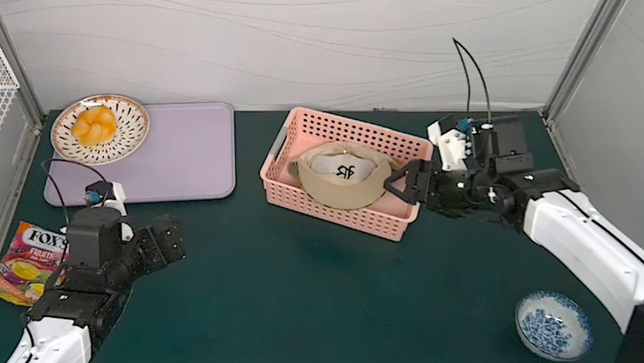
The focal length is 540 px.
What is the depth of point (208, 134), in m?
1.179
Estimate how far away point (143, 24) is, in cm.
108.0
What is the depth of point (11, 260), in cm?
95.9
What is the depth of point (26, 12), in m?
1.048
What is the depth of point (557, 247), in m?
0.589
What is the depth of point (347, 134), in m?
1.138
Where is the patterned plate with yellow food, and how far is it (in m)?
(94, 131), 1.153 m
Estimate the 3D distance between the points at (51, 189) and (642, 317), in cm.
99.2
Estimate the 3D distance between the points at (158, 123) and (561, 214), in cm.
85.2
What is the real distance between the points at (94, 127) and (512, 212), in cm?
84.9
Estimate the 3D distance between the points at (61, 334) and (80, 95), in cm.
75.5
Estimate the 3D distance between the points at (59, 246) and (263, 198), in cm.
38.7
